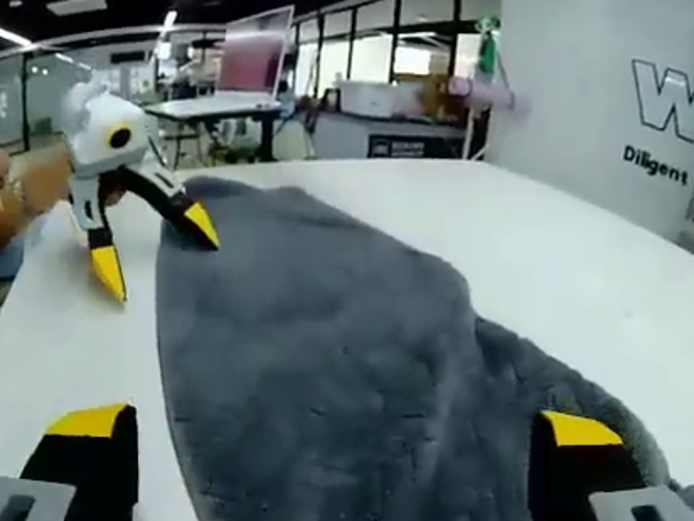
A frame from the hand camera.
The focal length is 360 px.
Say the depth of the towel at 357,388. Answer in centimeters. 20.6 cm
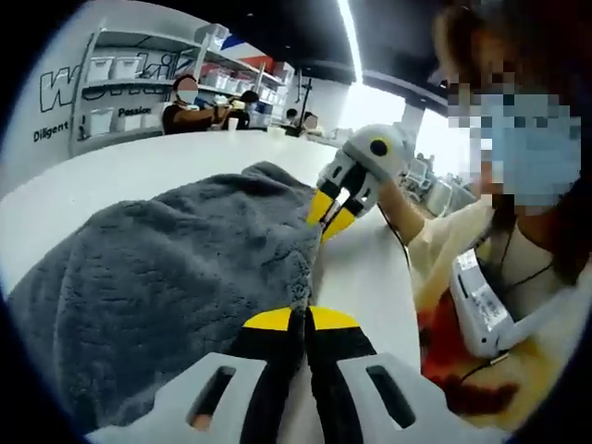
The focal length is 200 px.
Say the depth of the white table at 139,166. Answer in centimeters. 38.1 cm
